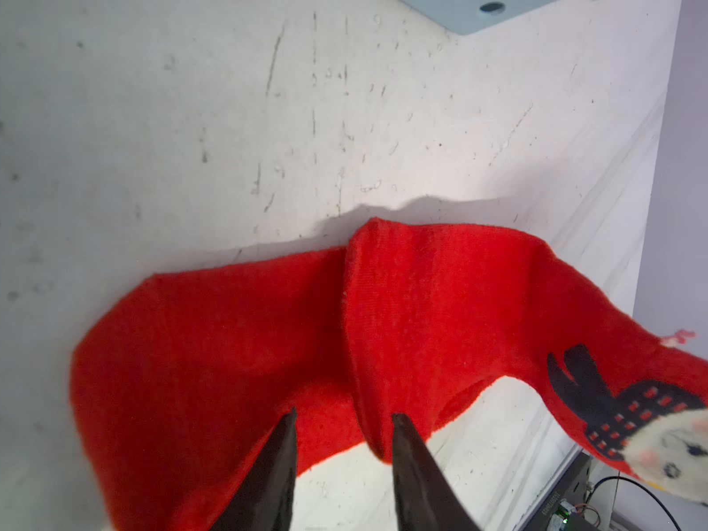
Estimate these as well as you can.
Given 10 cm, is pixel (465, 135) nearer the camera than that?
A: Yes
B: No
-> B
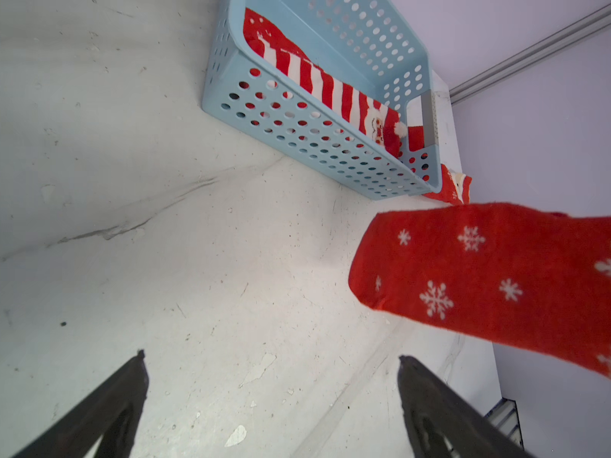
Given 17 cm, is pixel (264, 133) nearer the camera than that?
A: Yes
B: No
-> B
